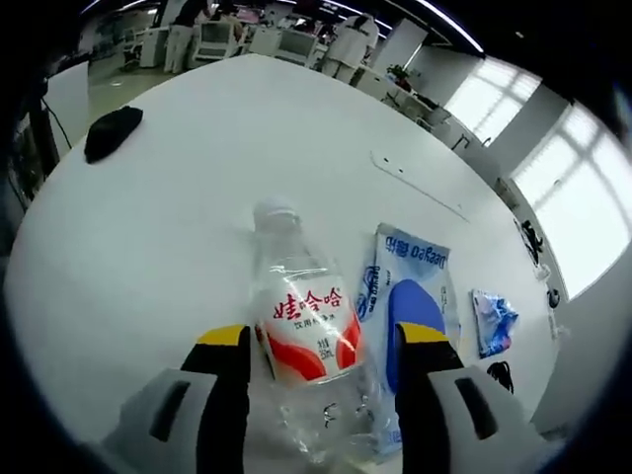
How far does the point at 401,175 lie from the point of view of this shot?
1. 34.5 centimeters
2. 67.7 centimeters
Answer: 1. 34.5 centimeters
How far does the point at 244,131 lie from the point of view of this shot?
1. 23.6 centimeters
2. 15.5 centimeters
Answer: 1. 23.6 centimeters
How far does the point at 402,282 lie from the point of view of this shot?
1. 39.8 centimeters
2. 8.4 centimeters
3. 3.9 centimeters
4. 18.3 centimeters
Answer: 4. 18.3 centimeters
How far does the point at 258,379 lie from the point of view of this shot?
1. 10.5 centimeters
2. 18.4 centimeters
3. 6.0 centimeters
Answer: 1. 10.5 centimeters
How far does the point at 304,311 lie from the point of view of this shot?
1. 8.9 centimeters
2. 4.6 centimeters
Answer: 1. 8.9 centimeters
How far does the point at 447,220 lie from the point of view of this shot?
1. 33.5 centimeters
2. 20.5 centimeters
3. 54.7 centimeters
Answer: 1. 33.5 centimeters
